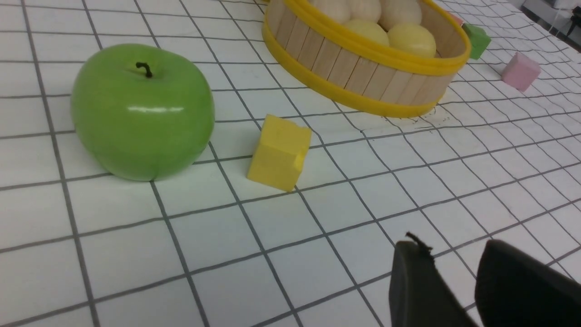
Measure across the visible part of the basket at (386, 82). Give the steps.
Physical size ~ 18.8 cm
Edge pixels: (275, 58), (467, 58)
Size in pixels = 467 - 275 = 192 px
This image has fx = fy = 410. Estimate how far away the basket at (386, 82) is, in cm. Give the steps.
Distance = focal length * physical size / size in pixels = 410 * 18.8 / 192 = 40.1 cm
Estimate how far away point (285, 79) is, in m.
0.389
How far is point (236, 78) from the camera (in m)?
0.362
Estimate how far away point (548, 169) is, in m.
0.434
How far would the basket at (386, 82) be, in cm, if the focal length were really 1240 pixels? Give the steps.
Distance = focal length * physical size / size in pixels = 1240 * 18.8 / 192 = 121.4 cm
